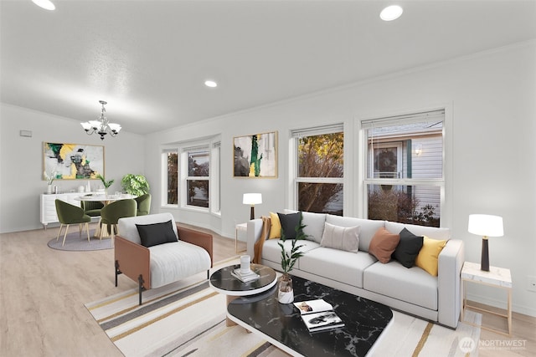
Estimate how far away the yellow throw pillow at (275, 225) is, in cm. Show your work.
Edges: (275, 213), (274, 238)
True size ≈ 37.1 cm
Size in the image = √((275 - 274)² + (238 - 213)²) = 25 px
Focal length ≈ 260 px
Distance = focal length × true size / size in the image = 260 × 37.1 / 25 = 385.8 cm
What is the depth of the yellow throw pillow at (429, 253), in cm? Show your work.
Edges: (442, 239), (432, 276)
True size ≈ 35.8 cm
Size in the image = √((442 - 432)² + (276 - 239)²) = 38 px
Distance = focal length × true size / size in the image = 260 × 35.8 / 38 = 244.9 cm
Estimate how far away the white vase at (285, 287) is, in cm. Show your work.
Edges: (285, 274), (285, 304)
True size ≈ 22.8 cm
Size in the image = 304 - 274 = 30 px
Distance = focal length × true size / size in the image = 260 × 22.8 / 30 = 197.6 cm
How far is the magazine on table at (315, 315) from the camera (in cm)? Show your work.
Edges: (293, 303), (344, 325)
True size ≈ 38.3 cm
Size in the image = √((344 - 293)² + (325 - 303)²) = 56 px
Distance = focal length × true size / size in the image = 260 × 38.3 / 56 = 177.8 cm
